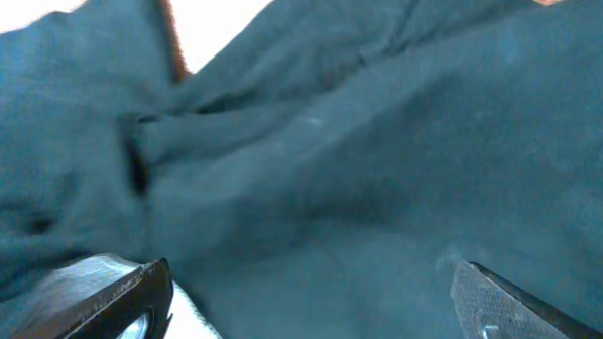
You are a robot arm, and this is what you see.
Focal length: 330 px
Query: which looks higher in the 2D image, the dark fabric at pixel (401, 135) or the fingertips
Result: The dark fabric at pixel (401, 135)
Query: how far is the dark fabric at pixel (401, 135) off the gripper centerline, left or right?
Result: Right: 45 mm
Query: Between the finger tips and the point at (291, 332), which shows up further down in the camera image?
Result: The point at (291, 332)
